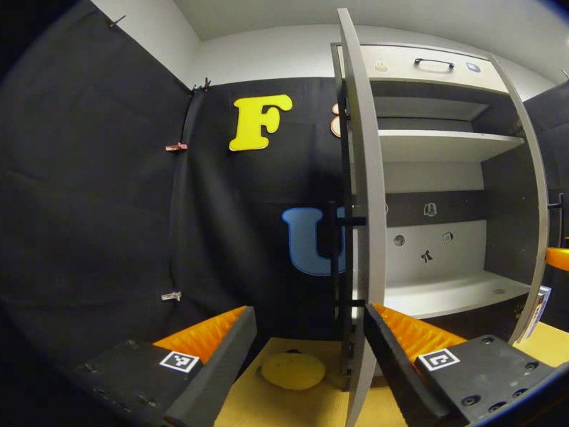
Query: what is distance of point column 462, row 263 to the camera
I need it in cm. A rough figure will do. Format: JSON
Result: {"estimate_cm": 59}
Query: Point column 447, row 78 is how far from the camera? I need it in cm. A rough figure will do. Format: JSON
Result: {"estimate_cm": 36}
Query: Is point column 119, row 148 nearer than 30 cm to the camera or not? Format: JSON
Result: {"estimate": false}
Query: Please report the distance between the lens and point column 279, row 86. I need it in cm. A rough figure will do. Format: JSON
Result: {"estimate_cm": 98}
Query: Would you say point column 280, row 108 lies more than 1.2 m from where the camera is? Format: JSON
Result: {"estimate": false}
